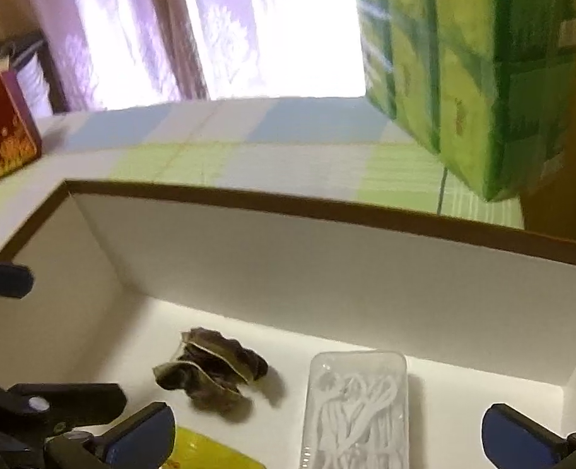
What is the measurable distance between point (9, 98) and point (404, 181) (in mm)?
497

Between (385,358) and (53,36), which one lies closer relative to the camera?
(385,358)

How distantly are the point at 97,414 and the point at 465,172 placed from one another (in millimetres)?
349

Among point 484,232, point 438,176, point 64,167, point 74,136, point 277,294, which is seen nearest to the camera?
point 484,232

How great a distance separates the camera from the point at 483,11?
0.927ft

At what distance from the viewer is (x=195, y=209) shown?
26.2 cm

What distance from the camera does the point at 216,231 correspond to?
269 millimetres

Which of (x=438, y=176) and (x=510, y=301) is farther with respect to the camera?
(x=438, y=176)

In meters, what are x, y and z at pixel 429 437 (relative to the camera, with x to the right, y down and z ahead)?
(0.079, 0.113, 0.240)

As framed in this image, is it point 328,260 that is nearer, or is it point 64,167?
point 328,260

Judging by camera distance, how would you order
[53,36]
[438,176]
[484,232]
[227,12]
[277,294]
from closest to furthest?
[484,232], [277,294], [438,176], [227,12], [53,36]

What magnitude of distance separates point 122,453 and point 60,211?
0.810ft

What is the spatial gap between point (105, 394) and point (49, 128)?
63.3cm

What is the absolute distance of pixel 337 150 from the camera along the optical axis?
0.470 metres

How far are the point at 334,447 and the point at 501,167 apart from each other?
0.845 feet

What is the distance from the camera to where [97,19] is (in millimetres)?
1397

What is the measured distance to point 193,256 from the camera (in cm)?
29.5

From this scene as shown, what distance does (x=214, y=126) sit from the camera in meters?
0.554

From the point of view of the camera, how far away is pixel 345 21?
1267 millimetres

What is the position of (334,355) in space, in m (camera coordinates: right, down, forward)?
(0.026, 0.068, 0.262)

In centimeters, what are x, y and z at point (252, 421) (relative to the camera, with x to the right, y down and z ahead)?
(-2.3, 11.1, 26.8)

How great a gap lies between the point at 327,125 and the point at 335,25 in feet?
3.043

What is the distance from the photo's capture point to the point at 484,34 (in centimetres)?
29.2
